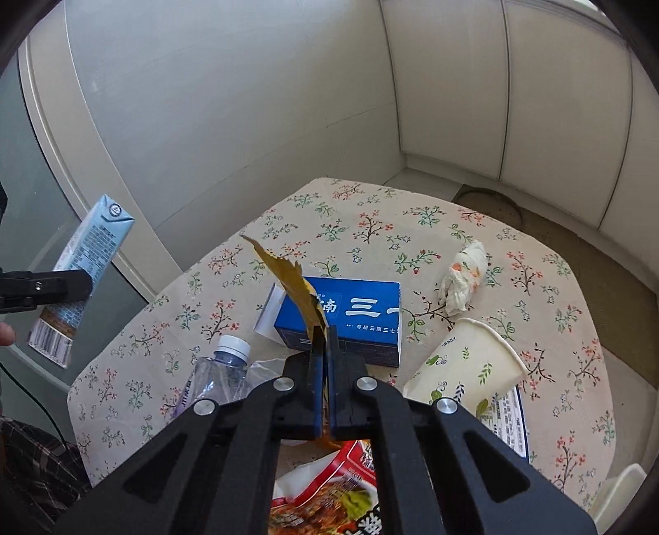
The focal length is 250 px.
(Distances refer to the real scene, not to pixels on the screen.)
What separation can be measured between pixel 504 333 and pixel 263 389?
0.228 metres

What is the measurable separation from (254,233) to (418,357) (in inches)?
11.51

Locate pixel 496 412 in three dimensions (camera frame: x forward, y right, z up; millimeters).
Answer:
(133, 127, -103)

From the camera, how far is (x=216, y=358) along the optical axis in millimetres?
202

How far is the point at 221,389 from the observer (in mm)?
182

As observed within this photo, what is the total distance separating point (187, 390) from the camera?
177 millimetres

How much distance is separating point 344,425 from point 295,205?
1.245ft

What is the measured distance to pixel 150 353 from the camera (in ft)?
0.862

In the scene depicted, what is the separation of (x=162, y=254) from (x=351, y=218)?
0.294 meters

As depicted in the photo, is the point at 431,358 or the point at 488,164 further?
the point at 488,164

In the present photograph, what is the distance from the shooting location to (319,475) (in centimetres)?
10.7

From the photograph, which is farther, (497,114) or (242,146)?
(497,114)

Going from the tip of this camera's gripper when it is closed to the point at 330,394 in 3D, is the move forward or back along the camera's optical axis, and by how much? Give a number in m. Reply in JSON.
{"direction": "back", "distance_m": 0.053}

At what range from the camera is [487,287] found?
0.749 feet

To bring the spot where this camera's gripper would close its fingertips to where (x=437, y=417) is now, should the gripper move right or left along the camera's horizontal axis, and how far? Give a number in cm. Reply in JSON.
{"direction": "right", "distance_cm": 3.2}

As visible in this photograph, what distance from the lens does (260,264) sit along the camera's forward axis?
325 mm

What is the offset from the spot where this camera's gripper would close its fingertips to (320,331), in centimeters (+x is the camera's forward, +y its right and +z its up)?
(-1.6, -0.3, 1.0)

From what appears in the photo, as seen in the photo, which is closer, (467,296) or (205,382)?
(205,382)

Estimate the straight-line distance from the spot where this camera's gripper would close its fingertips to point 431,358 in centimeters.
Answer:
9.4

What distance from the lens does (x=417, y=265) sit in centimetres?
26.4

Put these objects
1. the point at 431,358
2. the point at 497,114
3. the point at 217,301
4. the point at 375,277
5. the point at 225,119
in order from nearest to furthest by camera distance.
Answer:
the point at 431,358 < the point at 375,277 < the point at 217,301 < the point at 225,119 < the point at 497,114

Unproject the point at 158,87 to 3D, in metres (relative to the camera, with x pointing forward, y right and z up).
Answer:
(0.280, -0.289, 0.322)

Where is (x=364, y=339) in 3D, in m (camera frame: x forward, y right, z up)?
(0.189, 0.031, -0.051)

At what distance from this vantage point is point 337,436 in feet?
0.211

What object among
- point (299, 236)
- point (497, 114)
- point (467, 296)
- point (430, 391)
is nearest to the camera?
point (430, 391)

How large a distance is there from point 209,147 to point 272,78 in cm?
20.8

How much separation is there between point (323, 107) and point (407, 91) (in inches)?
14.18
